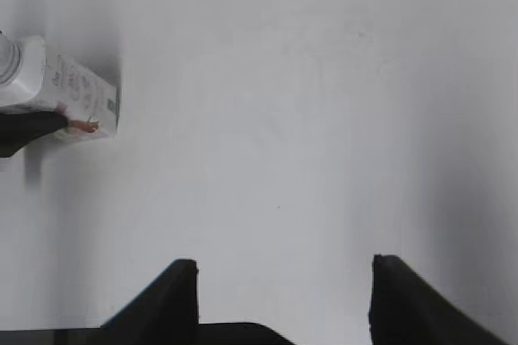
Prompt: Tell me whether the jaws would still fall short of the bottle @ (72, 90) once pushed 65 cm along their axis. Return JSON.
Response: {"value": false}

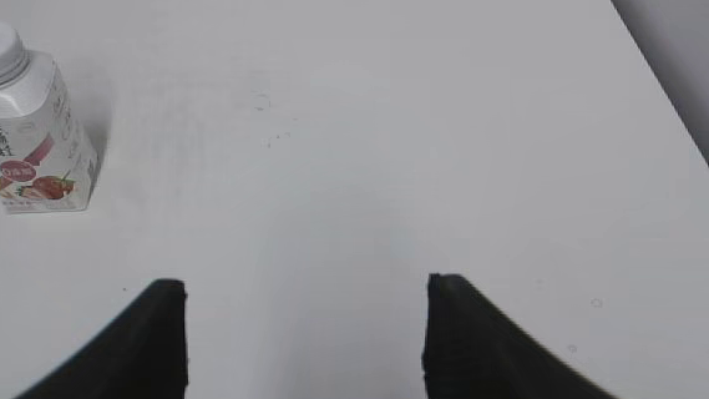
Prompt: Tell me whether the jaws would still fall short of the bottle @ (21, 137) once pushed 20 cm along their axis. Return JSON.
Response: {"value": true}

